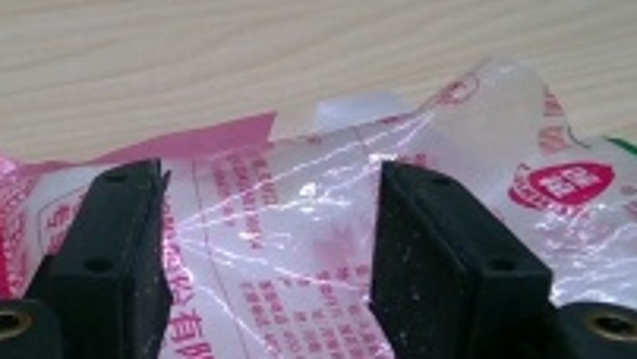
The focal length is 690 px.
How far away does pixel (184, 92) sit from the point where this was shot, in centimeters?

27.0 centimeters

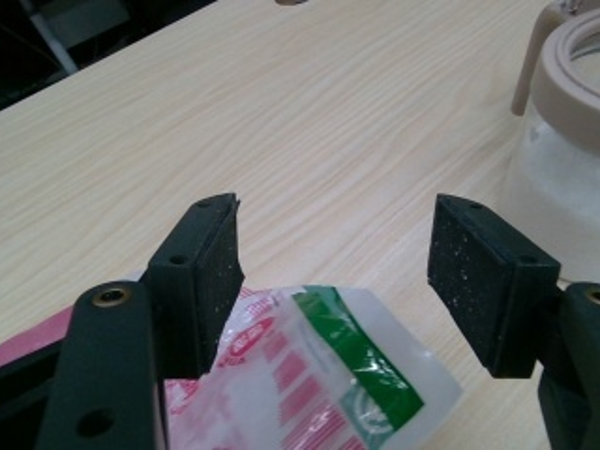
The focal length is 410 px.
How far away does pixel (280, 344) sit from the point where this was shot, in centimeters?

15.7 centimeters

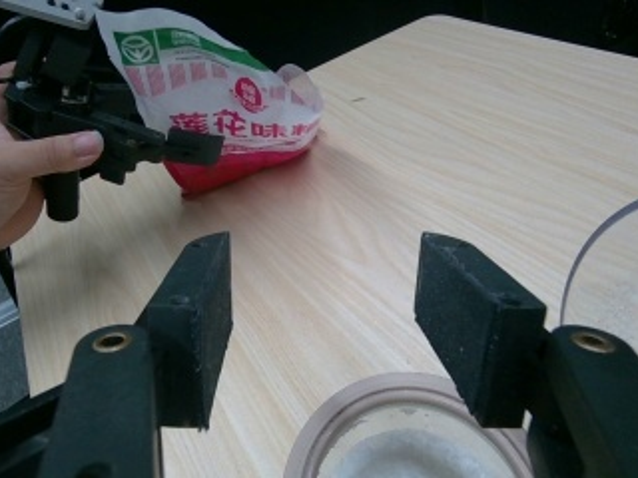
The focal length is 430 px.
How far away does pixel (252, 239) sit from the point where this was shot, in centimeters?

34.6 centimeters

